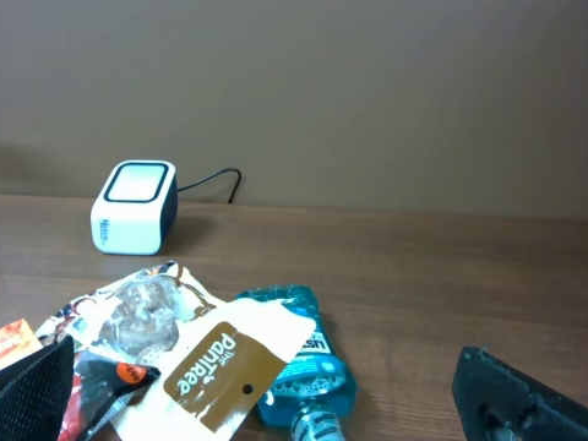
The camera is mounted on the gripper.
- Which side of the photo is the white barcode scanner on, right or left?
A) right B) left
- B) left
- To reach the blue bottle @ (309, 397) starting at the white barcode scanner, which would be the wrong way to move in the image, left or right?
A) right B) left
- B) left
